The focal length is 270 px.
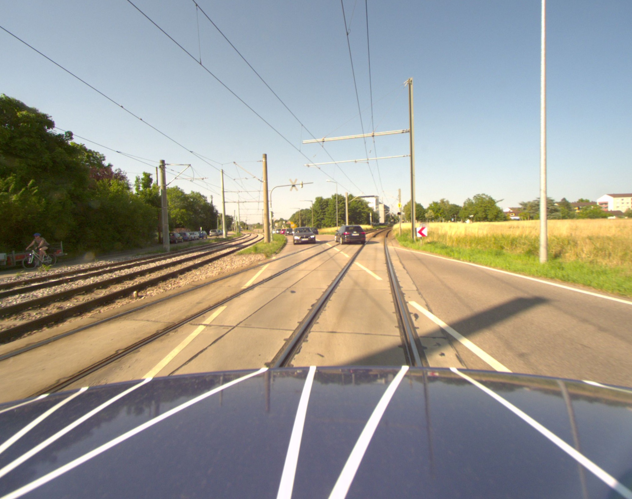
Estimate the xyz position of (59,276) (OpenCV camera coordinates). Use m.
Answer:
(-10.89, 1.12, 11.60)

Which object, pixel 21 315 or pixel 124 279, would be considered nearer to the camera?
pixel 21 315

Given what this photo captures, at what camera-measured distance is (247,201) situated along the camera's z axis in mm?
43286

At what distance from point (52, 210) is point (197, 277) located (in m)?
13.6

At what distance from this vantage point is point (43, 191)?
16876 mm

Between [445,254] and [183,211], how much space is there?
70.0 metres

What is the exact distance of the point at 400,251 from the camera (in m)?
14.5

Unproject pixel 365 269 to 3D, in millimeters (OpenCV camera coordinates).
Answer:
(1666, 659, 9434)

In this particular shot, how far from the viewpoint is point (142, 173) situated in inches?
1361

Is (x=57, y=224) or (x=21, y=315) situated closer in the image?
(x=21, y=315)

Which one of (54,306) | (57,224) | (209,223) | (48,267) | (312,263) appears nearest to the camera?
(54,306)

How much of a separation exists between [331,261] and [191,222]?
6932 centimetres

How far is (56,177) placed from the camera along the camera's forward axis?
18.2 m

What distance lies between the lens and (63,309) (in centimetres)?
673

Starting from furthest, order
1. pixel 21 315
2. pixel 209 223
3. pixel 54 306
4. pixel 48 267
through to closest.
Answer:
pixel 209 223, pixel 48 267, pixel 54 306, pixel 21 315

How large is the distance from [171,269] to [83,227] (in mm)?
14849

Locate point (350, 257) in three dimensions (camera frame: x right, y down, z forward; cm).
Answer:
(158, 35, 1272)

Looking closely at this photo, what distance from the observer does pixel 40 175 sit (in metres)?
17.4

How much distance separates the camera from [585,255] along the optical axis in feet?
25.5

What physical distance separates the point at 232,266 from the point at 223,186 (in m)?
33.3

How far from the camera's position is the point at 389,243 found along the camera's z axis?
19.6 m

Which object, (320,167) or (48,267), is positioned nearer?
(48,267)

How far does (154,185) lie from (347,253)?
30667mm
